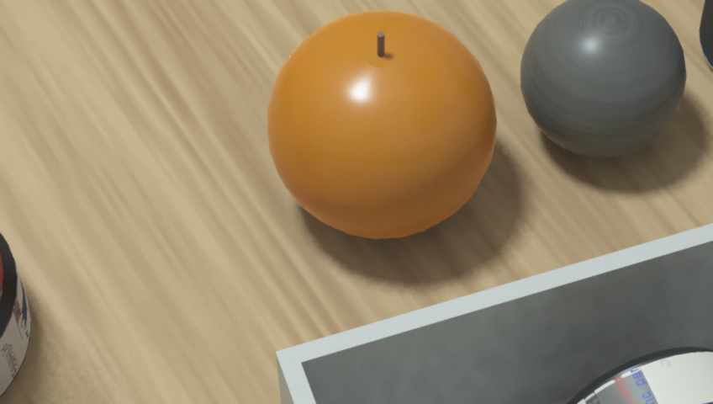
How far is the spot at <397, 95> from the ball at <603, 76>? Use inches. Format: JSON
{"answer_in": 3.1}

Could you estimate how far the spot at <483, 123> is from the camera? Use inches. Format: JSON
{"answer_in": 23.1}

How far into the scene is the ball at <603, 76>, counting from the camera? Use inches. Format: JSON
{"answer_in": 23.5}

